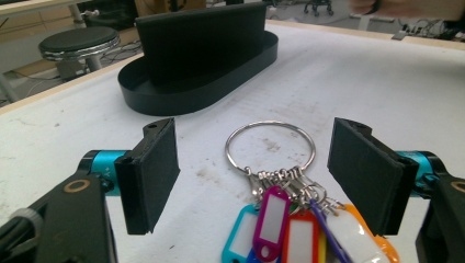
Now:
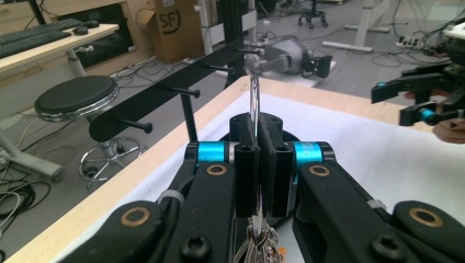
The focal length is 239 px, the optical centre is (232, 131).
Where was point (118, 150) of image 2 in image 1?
hidden
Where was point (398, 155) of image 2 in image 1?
[364, 51]
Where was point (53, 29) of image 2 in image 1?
out of view
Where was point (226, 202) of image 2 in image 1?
on the gripper
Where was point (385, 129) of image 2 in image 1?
[357, 39]
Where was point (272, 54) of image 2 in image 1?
hidden
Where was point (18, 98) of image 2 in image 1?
[23, 52]
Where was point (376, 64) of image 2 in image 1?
hidden
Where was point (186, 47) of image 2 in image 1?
hidden
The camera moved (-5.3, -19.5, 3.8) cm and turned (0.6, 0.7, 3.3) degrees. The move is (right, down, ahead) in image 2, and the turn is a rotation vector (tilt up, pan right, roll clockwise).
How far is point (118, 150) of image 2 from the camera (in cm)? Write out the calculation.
In image 1: hidden, so can't triangulate
Depth: about 134.5 cm
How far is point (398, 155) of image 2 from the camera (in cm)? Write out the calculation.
In image 1: (364, 51)
Lens distortion: small
Corrected for the turn = (364, 51) rotated by (-0.6, -0.7, -3.3) degrees = (355, 47)
Shift in y = 47 - 155 = -108 px
Pixels from centre = 47 - 131 = -84 px
Depth = (focal length * move down - pixels from centre * move ahead) / shift = (239 * (-19.5) - (-84) * 3.8) / (-108) = (-4660.5 - (-319.2)) / (-108) = -4341.3 / (-108) = 40.2 cm
